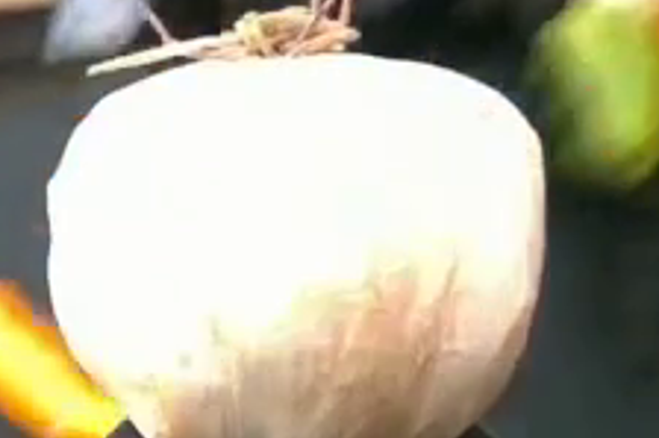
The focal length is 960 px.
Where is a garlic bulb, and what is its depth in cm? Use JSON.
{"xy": [298, 198], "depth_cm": 7.7}
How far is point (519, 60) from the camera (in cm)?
55.6
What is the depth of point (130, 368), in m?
0.080
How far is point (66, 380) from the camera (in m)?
0.392
